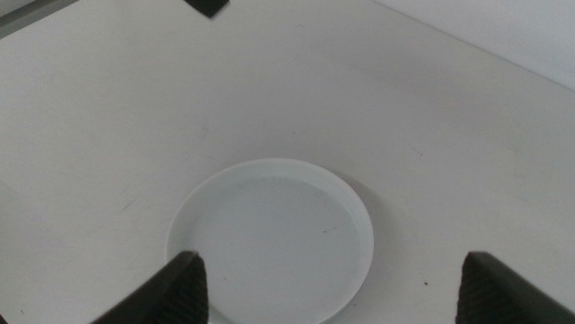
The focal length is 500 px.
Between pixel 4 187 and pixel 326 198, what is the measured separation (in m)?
0.33

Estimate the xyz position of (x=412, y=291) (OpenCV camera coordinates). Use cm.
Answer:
(11.0, 11.4, 43.9)

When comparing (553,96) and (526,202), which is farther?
(553,96)

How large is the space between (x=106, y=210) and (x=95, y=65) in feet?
0.78

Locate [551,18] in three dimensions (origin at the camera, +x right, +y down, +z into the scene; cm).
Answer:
(31.9, -17.3, 59.4)

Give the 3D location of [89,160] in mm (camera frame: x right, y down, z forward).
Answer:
(-213, -1, 548)

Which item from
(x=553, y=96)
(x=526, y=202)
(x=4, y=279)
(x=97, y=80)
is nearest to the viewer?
(x=4, y=279)

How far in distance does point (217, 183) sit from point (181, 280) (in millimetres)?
406

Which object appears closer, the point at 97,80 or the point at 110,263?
the point at 110,263

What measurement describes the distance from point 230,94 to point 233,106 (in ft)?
0.07

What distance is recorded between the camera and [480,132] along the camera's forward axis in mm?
557

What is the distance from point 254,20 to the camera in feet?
2.33

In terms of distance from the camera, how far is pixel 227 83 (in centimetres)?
62.2

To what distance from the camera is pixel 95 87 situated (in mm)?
625

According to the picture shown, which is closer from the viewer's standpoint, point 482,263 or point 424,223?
point 482,263

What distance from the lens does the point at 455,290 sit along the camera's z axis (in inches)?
17.26

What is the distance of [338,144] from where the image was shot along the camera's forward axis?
55.2 cm

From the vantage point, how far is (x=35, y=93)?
0.62 metres

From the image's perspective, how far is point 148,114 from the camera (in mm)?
590

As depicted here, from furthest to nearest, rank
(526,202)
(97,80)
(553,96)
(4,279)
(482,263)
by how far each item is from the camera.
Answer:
(97,80) > (553,96) > (526,202) > (4,279) > (482,263)

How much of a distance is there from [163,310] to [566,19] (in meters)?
0.64

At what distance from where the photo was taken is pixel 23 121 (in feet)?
1.94

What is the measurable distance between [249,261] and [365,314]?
113 millimetres
